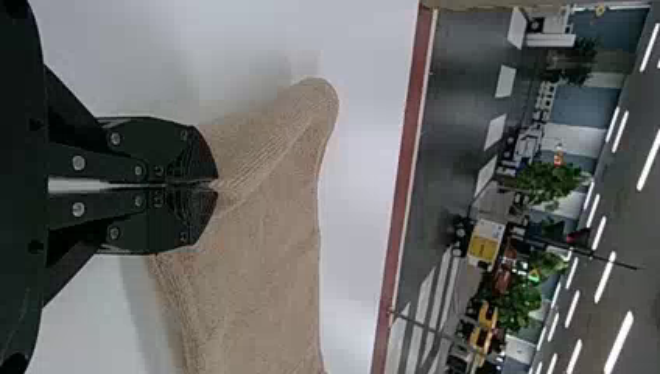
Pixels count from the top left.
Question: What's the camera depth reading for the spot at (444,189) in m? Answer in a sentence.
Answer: The estimated depth of the spot at (444,189) from the camera is 4.38 m.

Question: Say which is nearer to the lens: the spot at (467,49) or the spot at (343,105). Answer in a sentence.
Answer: Comparing the spot at (467,49) with the spot at (343,105), the nearer to the camera is the spot at (343,105).

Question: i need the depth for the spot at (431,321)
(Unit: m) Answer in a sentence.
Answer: The scene depth at the spot at (431,321) is 5.72 m.

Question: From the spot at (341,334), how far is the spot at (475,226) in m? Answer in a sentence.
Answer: In the real scene, the spot at (341,334) and the spot at (475,226) are separated by 5.42 m, point to point.

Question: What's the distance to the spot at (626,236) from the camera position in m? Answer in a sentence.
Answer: Judging by eye, the spot at (626,236) is 6.47 m from the camera.

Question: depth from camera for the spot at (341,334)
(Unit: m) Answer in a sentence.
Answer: The camera sees the spot at (341,334) at a depth of 0.53 m.

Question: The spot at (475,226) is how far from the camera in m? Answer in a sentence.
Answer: The spot at (475,226) sits 5.41 m from the camera.

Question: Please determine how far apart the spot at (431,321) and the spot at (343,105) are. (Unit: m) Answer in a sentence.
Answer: A straight line from the spot at (431,321) to the spot at (343,105) would be 6.10 m long.

